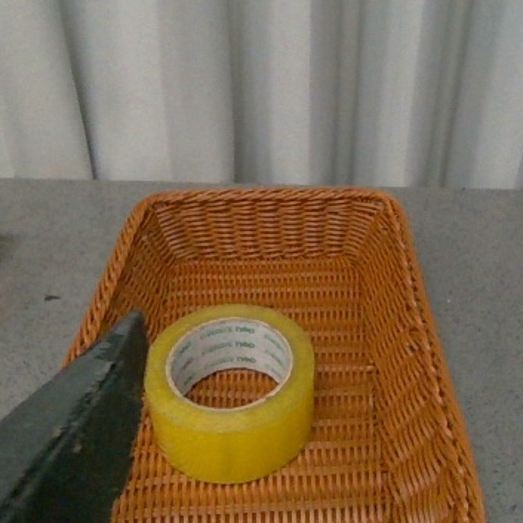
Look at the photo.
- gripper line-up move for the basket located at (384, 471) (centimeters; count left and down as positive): (-5, 27)
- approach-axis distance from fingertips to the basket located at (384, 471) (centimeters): 16
